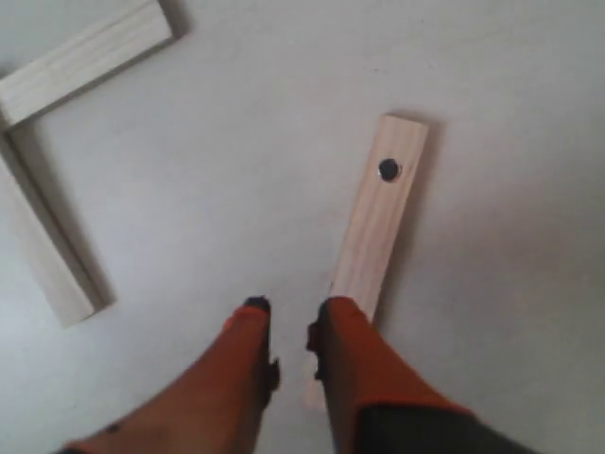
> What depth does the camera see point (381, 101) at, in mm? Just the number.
169
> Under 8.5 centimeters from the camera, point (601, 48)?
no
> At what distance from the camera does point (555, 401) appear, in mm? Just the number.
165
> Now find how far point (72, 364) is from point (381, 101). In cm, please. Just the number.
17
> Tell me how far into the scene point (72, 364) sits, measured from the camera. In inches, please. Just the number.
8
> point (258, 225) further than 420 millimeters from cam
no
